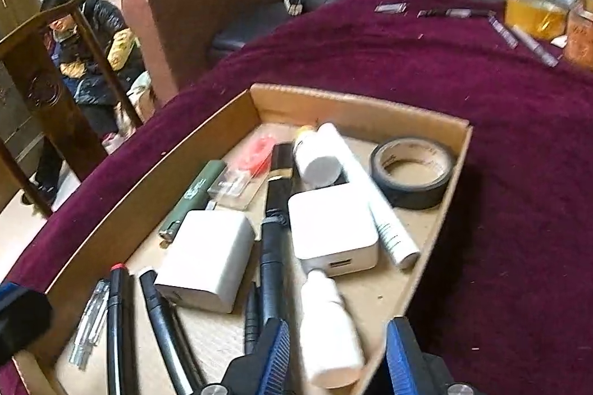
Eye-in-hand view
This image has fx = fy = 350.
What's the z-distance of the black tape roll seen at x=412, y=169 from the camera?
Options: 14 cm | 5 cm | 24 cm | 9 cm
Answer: 24 cm
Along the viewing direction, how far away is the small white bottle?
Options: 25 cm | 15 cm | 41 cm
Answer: 15 cm
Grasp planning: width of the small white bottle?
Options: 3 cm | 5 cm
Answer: 3 cm
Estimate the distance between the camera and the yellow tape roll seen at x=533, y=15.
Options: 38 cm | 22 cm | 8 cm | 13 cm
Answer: 38 cm
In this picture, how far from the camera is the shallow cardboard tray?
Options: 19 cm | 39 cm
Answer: 19 cm
